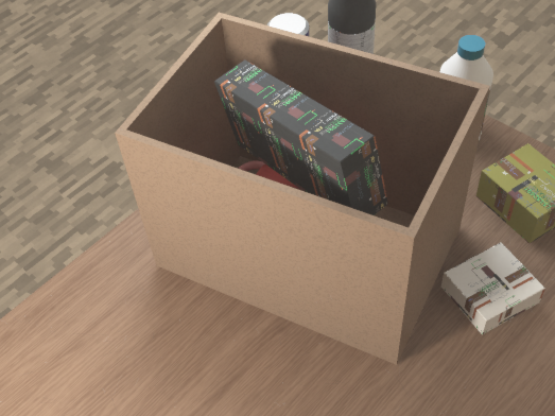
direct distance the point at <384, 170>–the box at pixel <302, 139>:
0.232 m.
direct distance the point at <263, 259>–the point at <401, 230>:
0.181 m.
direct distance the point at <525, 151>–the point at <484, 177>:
0.062 m.
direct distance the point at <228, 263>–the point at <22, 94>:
1.821 m.
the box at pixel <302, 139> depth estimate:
0.680 m.
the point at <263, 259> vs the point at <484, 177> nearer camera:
The point at <263, 259>.
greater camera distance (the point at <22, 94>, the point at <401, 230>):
The point at <22, 94>.
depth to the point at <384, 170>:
0.888 m.
